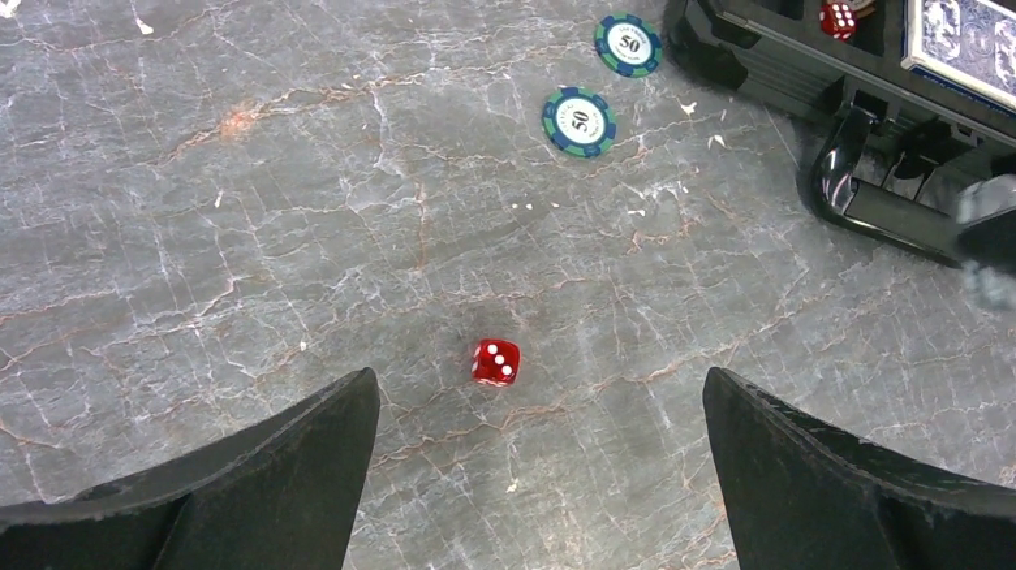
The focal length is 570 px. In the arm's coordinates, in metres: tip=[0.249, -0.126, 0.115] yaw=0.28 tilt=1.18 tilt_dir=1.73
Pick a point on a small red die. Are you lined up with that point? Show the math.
Small red die: pixel (495, 365)
Where the gripper would land, going straight down: (475, 421)
Gap right in the image ≈ 0.004 m
Gap up in the image ≈ 0.022 m
Image right, in the arm's axes = (cos(yaw), sin(yaw)) = (cos(0.28), sin(0.28)) = (0.961, 0.276)
Image up, in the arm's axes = (-sin(yaw), cos(yaw)) = (-0.276, 0.961)
Move = gap right × image right + gap up × image up = 0.004 × (0.961, 0.276) + 0.022 × (-0.276, 0.961) = (-0.002, 0.022) m
Target = tip + move = (0.249, -0.126) + (-0.002, 0.022) = (0.247, -0.104) m
Distance to move = √((-0.002)² + 0.022²) = 0.022 m
Lined up (within 0.02 m)? 0.022 ≥ 0.02, so no
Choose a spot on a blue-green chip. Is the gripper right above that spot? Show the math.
Blue-green chip: pixel (578, 120)
Where the gripper would land, going straight down: (475, 421)
Gap right in the image ≈ 0.048 m
Gap up in the image ≈ 0.155 m
Image right, in the arm's axes = (cos(yaw), sin(yaw)) = (cos(0.28), sin(0.28)) = (0.961, 0.276)
Image up, in the arm's axes = (-sin(yaw), cos(yaw)) = (-0.276, 0.961)
Move = gap right × image right + gap up × image up = 0.048 × (0.961, 0.276) + 0.155 × (-0.276, 0.961) = (0.003, 0.162) m
Target = tip + move = (0.249, -0.126) + (0.003, 0.162) = (0.252, 0.036) m
Distance to move = √(0.003² + 0.162²) = 0.162 m
Lined up (within 0.02 m)? 0.162 ≥ 0.02, so no
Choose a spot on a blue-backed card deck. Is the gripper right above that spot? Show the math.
Blue-backed card deck: pixel (971, 39)
Where the gripper would land, going straight down: (475, 421)
Gap right in the image ≈ 0.259 m
Gap up in the image ≈ 0.210 m
Image right, in the arm's axes = (cos(yaw), sin(yaw)) = (cos(0.28), sin(0.28)) = (0.961, 0.276)
Image up, in the arm's axes = (-sin(yaw), cos(yaw)) = (-0.276, 0.961)
Move = gap right × image right + gap up × image up = 0.259 × (0.961, 0.276) + 0.210 × (-0.276, 0.961) = (0.191, 0.273) m
Target = tip + move = (0.249, -0.126) + (0.191, 0.273) = (0.440, 0.147) m
Distance to move = √(0.191² + 0.273²) = 0.333 m
Lined up (within 0.02 m)? 0.333 ≥ 0.02, so no
